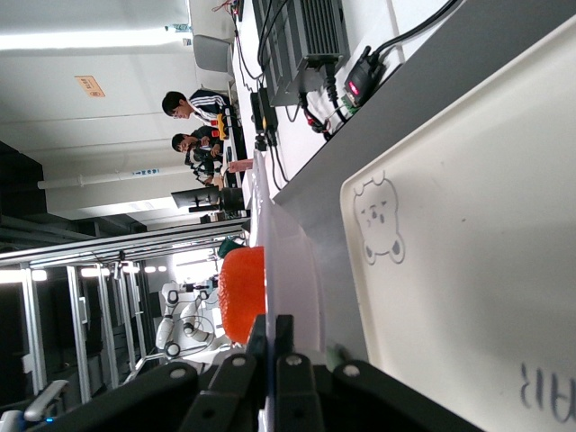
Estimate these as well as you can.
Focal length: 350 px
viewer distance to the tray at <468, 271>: 268 mm
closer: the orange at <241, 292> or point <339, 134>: The orange at <241, 292>
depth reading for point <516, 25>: 205 mm
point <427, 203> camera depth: 307 mm
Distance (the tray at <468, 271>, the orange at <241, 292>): 177 mm
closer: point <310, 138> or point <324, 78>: Point <324, 78>
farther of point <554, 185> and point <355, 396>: Point <554, 185>
